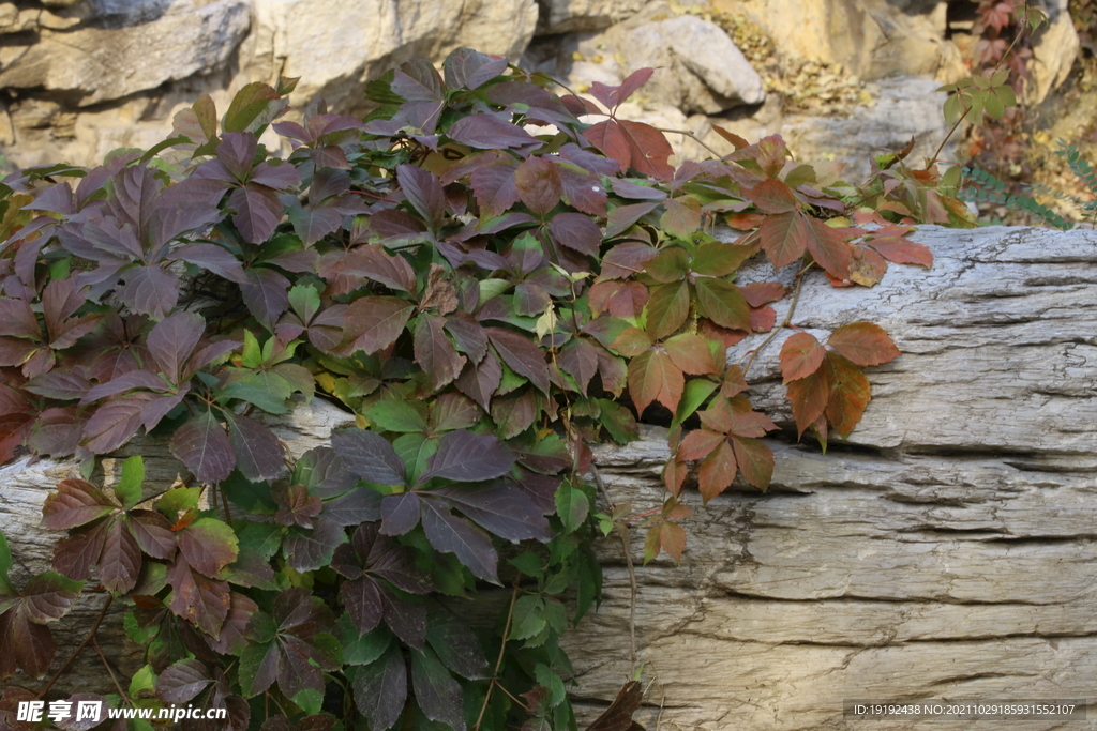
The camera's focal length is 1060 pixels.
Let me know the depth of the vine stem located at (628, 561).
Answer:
The camera is 1.03 meters from the vine stem located at (628, 561).
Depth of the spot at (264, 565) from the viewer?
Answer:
About 0.89 meters from the camera.
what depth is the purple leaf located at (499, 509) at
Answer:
Maybe 0.90 meters.
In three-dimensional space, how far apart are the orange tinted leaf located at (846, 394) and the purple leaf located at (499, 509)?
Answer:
About 0.36 meters.
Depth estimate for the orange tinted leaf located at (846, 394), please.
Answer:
Close to 1.01 meters.
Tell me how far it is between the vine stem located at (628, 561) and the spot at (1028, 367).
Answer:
That's roughly 0.44 meters.
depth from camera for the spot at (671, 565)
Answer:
Close to 1.07 meters.
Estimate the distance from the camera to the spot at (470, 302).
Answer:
Maybe 0.99 meters.
